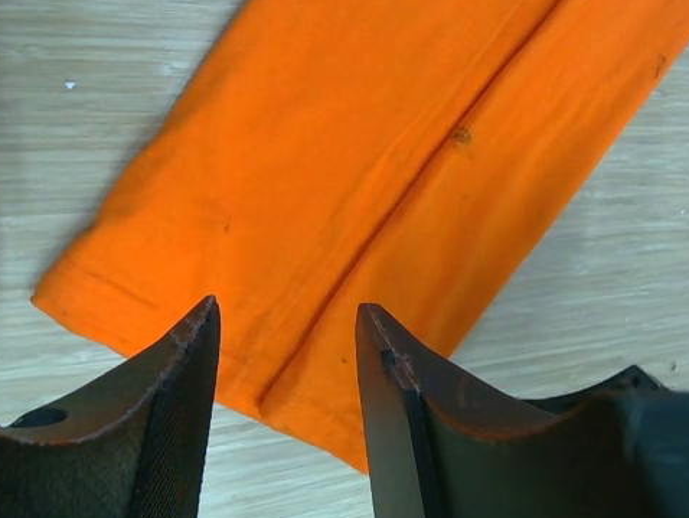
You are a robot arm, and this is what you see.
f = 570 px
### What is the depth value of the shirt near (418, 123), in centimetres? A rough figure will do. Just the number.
30

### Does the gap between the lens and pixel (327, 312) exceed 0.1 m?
yes

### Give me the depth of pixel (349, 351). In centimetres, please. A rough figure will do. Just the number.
33

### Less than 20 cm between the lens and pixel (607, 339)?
no

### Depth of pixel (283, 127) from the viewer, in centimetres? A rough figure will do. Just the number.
27

